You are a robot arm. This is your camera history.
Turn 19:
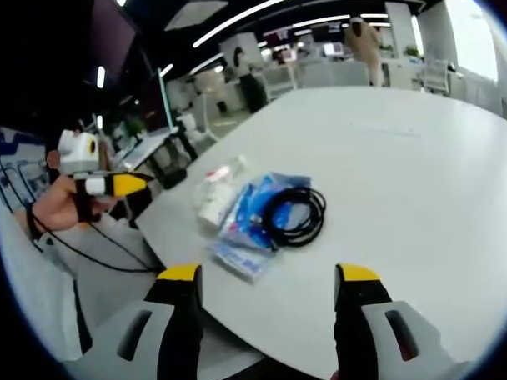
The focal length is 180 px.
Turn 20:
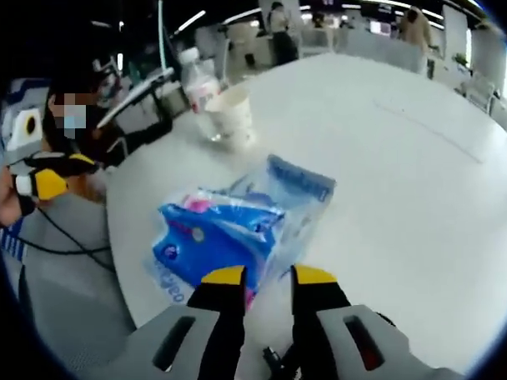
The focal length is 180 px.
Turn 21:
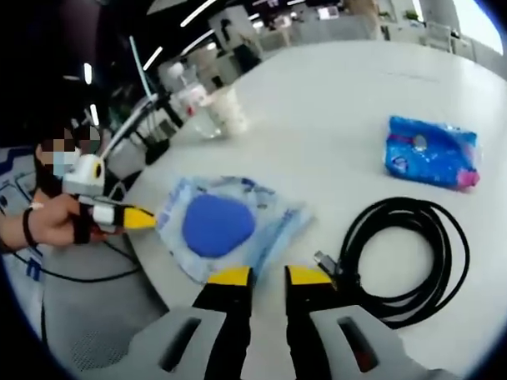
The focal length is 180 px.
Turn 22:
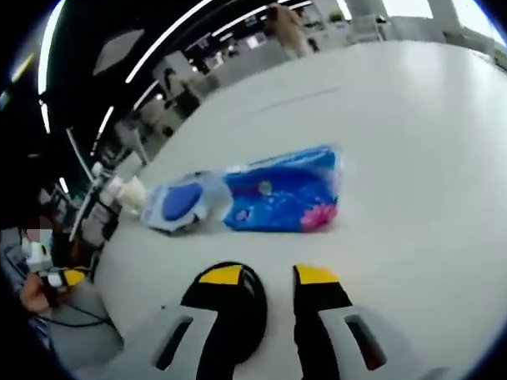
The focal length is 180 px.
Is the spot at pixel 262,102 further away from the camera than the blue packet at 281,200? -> Yes.
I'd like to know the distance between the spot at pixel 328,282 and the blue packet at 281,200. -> 110 millimeters.
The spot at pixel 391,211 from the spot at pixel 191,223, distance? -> 237 millimeters.
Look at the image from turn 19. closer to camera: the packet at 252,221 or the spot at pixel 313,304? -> The spot at pixel 313,304.
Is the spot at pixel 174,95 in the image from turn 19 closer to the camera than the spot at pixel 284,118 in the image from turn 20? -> No.
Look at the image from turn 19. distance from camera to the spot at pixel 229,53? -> 3363 millimeters.
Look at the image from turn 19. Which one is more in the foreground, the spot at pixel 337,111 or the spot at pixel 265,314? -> The spot at pixel 265,314.
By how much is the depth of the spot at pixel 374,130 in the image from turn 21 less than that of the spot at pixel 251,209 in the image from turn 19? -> 116 millimeters.
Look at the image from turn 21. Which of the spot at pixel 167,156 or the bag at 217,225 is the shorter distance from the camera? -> The bag at 217,225.
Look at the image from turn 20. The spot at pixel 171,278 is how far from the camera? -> 154 millimeters.
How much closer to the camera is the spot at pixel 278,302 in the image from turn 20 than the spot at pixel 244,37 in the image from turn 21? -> 2215 millimeters.
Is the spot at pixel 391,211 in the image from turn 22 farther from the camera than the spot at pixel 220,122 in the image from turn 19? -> No.
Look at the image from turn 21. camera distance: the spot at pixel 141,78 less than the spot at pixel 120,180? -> Yes.
